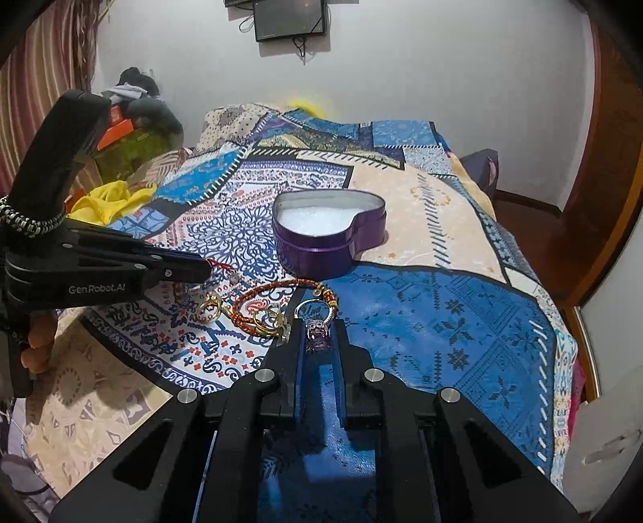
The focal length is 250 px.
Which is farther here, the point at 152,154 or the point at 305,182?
the point at 152,154

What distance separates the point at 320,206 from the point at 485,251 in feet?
0.54

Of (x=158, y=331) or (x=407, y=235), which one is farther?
(x=407, y=235)

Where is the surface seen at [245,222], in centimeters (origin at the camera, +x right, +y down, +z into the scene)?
(-7.1, -4.6, 25.4)

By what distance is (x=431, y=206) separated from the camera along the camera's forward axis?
254 mm

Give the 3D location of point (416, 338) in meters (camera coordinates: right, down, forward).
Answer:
(0.059, 0.041, 0.130)

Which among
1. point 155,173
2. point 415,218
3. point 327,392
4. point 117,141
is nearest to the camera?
point 327,392

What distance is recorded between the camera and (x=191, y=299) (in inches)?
6.80

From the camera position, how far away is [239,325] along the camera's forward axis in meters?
0.15

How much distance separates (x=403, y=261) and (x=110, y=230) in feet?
0.78

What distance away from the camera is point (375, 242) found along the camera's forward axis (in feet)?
0.67

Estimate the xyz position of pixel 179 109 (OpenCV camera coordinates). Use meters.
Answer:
(-0.951, -1.114, 1.326)

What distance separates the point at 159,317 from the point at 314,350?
0.11m

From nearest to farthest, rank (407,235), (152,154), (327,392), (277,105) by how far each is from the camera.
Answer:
(327,392) < (407,235) < (277,105) < (152,154)

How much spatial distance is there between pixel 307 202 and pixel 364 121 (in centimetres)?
132.7

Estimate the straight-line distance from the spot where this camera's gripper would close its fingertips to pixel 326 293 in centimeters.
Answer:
4.2

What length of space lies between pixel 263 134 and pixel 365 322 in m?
0.56

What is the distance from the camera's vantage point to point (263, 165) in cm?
34.1

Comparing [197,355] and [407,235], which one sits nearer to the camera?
[197,355]

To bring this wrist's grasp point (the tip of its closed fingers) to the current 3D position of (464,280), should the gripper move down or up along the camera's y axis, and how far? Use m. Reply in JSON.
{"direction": "up", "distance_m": 0.026}

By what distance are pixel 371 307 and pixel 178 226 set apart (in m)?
0.21

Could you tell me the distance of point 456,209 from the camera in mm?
248

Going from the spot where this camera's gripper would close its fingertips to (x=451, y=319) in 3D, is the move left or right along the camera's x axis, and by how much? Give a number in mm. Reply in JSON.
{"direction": "right", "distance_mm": 84}

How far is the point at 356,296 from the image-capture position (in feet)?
0.53

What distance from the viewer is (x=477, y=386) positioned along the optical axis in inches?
3.97

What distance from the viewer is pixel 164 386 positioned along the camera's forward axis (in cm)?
11.4

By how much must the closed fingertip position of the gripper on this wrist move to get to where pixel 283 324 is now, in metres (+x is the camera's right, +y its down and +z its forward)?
(-0.020, 0.000, 0.025)
